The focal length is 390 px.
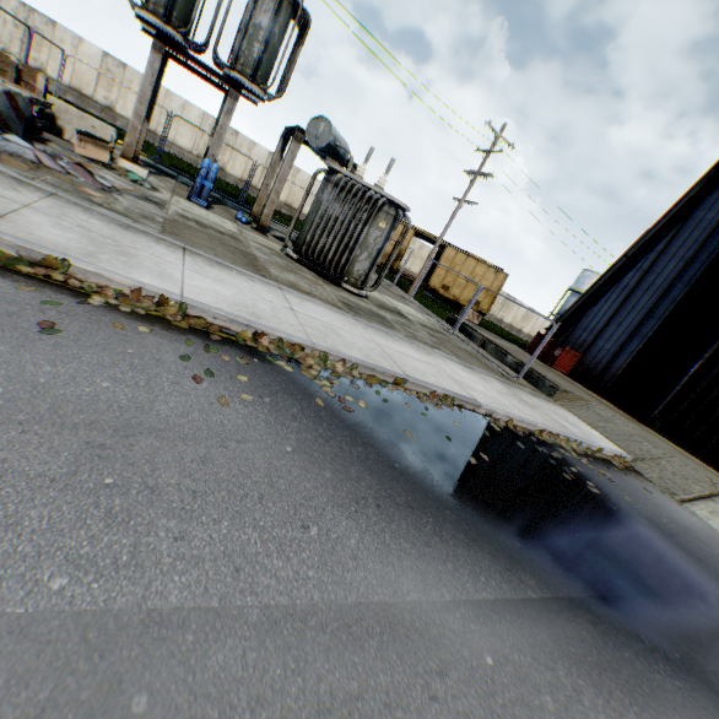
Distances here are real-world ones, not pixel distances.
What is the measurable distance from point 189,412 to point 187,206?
395 inches

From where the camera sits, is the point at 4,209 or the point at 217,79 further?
the point at 217,79

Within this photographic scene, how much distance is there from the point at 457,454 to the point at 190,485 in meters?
3.74

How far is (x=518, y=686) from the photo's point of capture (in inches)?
95.5

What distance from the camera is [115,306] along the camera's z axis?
426 centimetres

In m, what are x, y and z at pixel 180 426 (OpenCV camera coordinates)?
(-1.40, 0.52, 3.03)

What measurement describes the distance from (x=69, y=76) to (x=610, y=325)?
34.2 m

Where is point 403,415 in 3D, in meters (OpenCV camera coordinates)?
(0.62, 0.81, 5.65)

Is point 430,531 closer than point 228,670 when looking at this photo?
No

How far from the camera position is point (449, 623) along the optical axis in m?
2.60

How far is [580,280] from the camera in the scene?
58.7 meters

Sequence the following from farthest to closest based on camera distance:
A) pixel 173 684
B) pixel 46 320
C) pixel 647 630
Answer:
pixel 647 630 → pixel 46 320 → pixel 173 684

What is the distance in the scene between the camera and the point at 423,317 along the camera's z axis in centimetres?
1627

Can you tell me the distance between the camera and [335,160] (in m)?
12.3

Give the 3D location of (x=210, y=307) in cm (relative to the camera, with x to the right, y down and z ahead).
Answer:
(-193, -67, 507)

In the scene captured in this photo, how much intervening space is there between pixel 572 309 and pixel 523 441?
15.6 m

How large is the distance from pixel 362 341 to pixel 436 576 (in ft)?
16.2

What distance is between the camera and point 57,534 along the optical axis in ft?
6.13

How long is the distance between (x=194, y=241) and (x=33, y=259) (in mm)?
4062

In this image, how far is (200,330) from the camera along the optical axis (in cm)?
479

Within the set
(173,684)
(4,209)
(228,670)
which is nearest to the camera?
(173,684)

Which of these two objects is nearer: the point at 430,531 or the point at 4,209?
the point at 430,531

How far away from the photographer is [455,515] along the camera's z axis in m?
3.89
